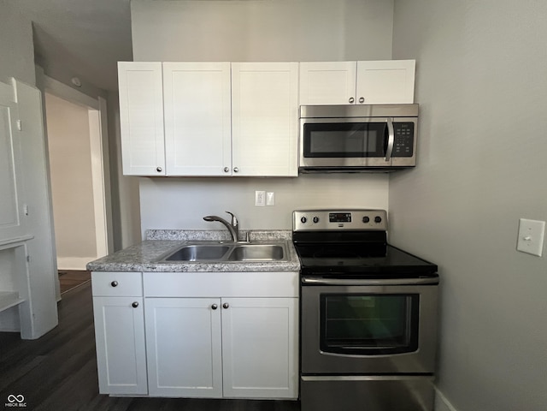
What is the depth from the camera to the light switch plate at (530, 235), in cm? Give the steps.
Edges: (533, 219), (529, 254)
Real size parallel to the image plane ≈ 12.7 cm
Size in pixels = √((533 − 529)² + (254 − 219)²) = 35 px
Focal length ≈ 230 px
Distance = focal length × real size / size in pixels = 230 × 12.7 / 35 = 83.5 cm
